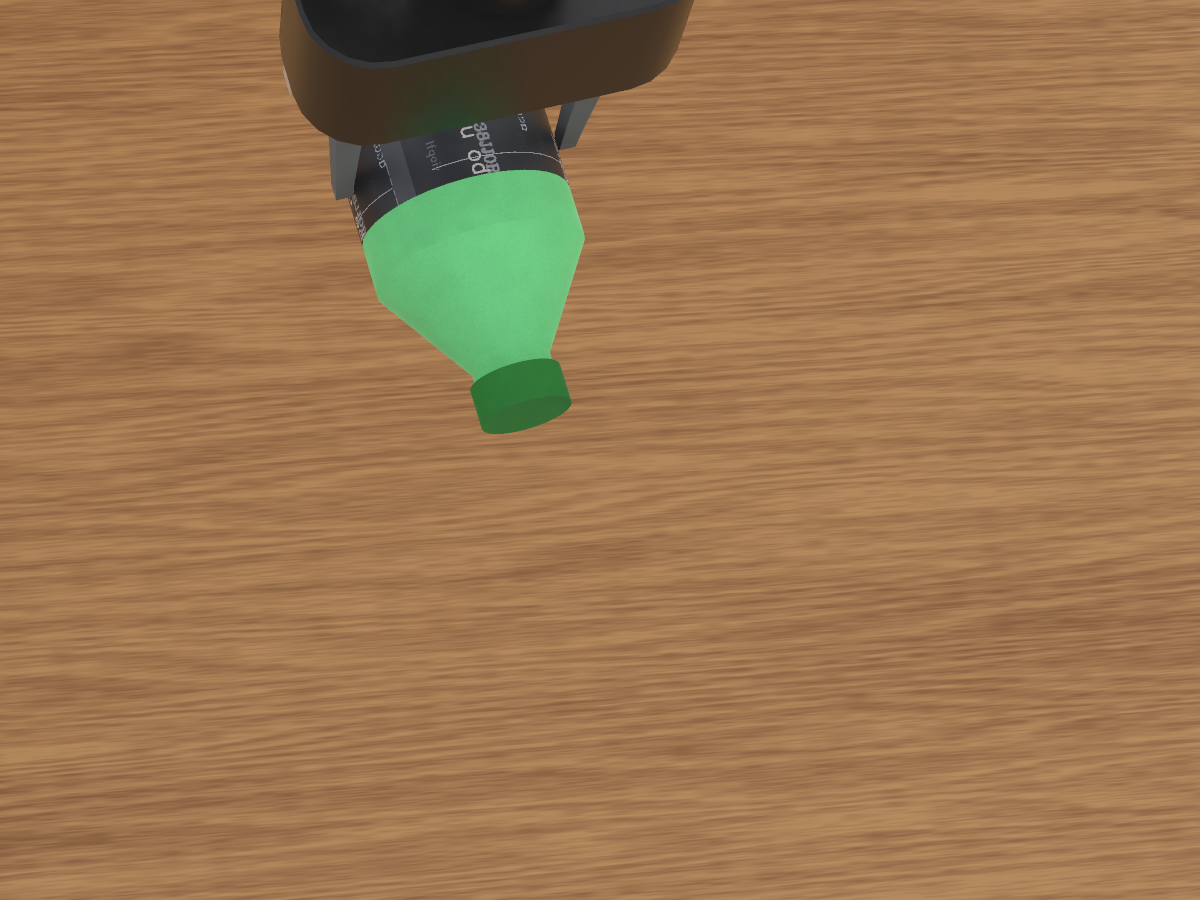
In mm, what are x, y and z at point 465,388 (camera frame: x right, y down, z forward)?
(-79, -36, 1876)

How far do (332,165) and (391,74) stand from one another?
0.125 meters

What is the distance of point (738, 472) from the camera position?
1.882 meters

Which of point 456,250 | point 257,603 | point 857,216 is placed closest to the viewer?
point 456,250

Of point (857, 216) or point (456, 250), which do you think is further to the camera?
point (857, 216)

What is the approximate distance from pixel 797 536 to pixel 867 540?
42 millimetres

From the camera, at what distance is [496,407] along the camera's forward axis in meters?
1.005

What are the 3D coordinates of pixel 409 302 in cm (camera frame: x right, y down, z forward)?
(-6.0, -4.7, 101.5)

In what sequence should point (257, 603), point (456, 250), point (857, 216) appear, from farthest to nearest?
1. point (857, 216)
2. point (257, 603)
3. point (456, 250)

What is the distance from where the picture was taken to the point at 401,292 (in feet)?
3.328

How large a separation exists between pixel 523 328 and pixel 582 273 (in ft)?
2.957

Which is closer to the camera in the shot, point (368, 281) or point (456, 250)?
point (456, 250)

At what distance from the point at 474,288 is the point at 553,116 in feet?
3.108

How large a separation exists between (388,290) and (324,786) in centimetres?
81.2

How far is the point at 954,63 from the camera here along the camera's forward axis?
1986mm

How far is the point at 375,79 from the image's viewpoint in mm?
887

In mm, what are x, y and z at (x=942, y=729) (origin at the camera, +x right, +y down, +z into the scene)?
(198, 162, 1848)

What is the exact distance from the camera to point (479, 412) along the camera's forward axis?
1013 mm

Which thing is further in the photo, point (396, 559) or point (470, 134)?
point (396, 559)

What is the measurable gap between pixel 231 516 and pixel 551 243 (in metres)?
0.850

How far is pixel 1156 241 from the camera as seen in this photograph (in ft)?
6.449

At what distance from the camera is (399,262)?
39.64 inches

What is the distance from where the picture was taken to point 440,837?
1.789 m
